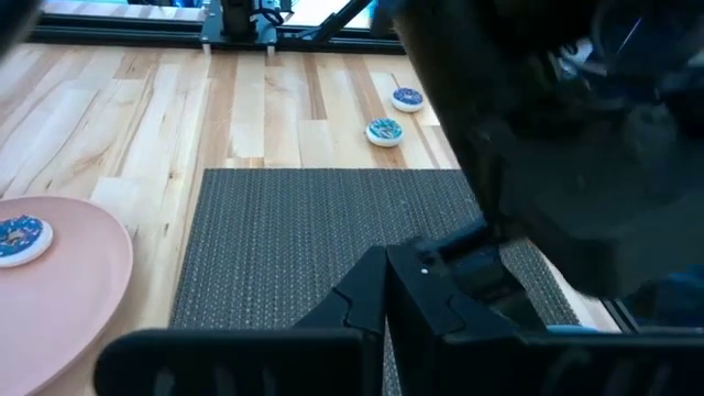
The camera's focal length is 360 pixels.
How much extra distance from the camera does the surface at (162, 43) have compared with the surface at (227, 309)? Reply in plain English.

301 millimeters behind.

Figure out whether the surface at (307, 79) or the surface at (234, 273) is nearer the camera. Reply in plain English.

It's the surface at (234, 273).

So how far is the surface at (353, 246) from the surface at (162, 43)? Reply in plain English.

Estimated: 511 millimeters.

